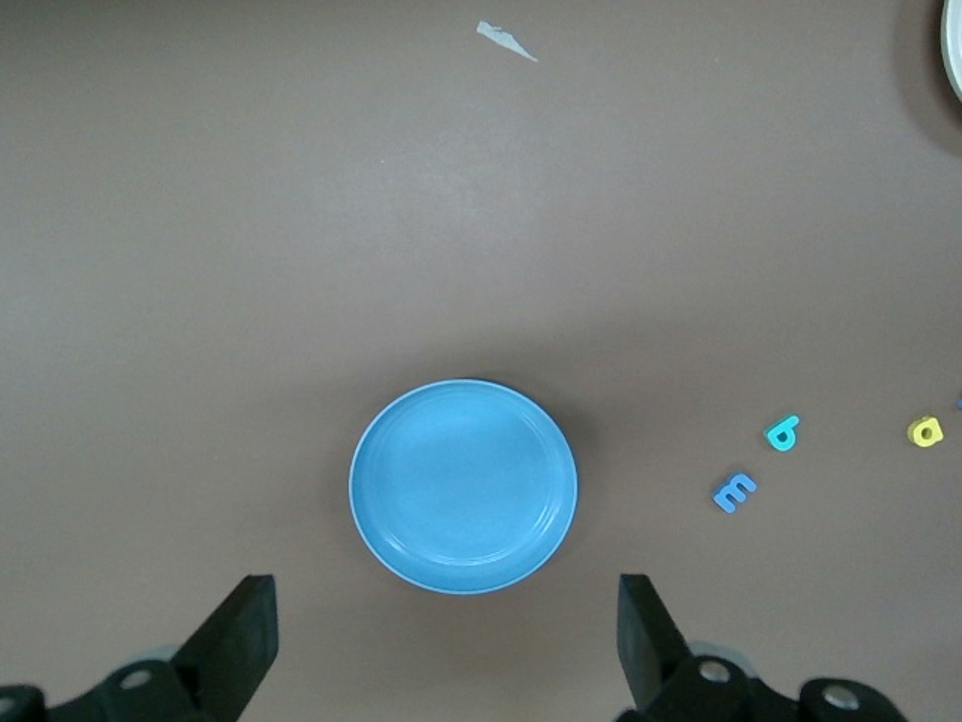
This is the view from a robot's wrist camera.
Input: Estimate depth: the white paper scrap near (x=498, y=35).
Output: 46.2 centimetres.
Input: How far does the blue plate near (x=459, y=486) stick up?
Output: 2.0 centimetres.
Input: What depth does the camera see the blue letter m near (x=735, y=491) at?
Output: 53.0 centimetres.
